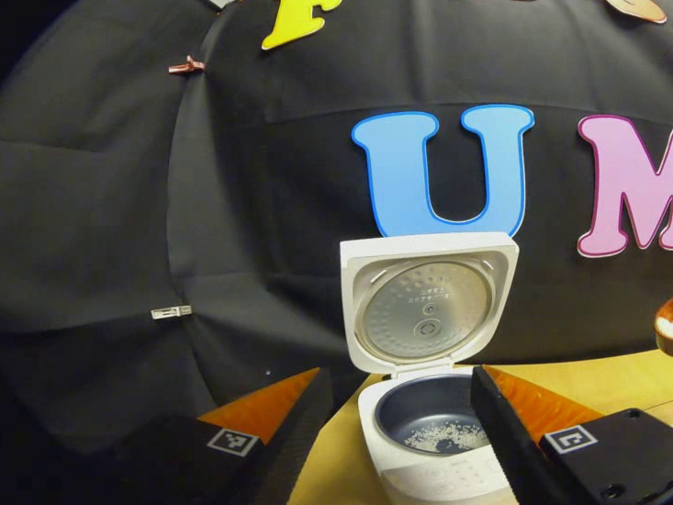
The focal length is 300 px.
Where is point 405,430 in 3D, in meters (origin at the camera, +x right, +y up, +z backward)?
(0.092, -0.328, -0.386)

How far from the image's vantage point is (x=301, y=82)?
0.539m

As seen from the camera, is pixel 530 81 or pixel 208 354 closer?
pixel 530 81

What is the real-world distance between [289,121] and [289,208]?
217mm

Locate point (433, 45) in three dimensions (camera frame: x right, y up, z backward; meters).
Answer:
(0.160, 0.449, -0.406)

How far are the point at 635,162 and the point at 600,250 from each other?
20.9 centimetres

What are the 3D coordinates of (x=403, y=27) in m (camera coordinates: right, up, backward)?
(0.103, 0.516, -0.417)

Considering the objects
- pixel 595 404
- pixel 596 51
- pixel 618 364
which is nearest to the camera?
pixel 596 51

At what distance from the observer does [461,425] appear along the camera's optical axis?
1.232 feet

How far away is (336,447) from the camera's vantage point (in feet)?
1.397

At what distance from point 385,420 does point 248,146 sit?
67.3cm

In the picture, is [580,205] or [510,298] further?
[510,298]

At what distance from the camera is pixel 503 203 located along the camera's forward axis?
442 mm

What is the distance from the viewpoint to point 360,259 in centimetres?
31.5

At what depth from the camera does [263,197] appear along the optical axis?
0.655 m

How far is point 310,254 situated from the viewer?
0.651 meters

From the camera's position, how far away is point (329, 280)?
2.137ft

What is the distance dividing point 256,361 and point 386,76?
80.8cm

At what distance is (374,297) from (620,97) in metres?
0.595

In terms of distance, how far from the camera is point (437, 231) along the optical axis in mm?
509

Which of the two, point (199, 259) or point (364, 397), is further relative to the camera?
point (199, 259)

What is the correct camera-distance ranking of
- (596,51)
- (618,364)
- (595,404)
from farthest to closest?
(618,364) > (595,404) > (596,51)

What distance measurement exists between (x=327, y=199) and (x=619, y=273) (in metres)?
0.631
